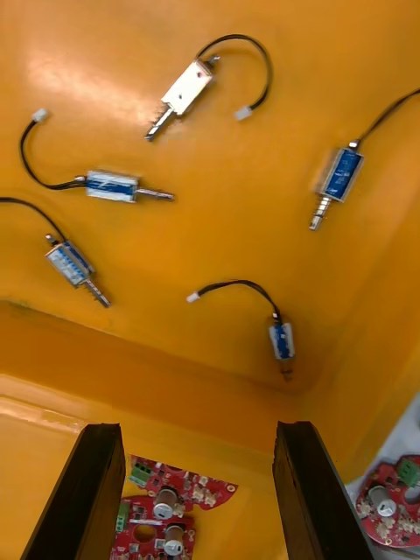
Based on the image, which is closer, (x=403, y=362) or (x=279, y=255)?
(x=403, y=362)

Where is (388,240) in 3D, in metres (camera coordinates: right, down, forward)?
(0.126, -0.021, 0.231)

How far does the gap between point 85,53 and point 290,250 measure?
0.17 metres

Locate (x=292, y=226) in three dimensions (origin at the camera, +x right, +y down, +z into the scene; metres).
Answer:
(0.061, -0.030, 0.229)

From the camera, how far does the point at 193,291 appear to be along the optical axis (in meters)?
0.24

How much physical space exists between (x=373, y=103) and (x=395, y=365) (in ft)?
0.51

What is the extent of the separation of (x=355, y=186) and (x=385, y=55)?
0.246ft

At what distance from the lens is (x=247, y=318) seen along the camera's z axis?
251 mm

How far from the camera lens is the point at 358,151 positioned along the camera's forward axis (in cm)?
21.3

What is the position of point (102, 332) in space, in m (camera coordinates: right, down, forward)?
(-0.073, 0.045, 0.255)

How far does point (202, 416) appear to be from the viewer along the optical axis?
0.709 feet

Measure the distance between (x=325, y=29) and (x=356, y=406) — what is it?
22.5 centimetres

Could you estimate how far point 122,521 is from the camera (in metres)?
0.30

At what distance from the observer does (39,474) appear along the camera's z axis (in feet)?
0.97

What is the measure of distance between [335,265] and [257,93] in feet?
0.40

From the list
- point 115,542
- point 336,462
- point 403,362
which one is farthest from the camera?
point 115,542

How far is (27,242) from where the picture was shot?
234 millimetres

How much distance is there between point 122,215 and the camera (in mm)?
228

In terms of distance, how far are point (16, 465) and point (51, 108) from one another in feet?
0.95

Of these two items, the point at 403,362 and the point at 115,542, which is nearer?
the point at 403,362

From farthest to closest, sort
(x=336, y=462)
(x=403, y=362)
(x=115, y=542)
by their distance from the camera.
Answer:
(x=115, y=542)
(x=336, y=462)
(x=403, y=362)

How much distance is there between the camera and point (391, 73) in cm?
20.0

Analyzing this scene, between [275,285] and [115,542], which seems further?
[115,542]
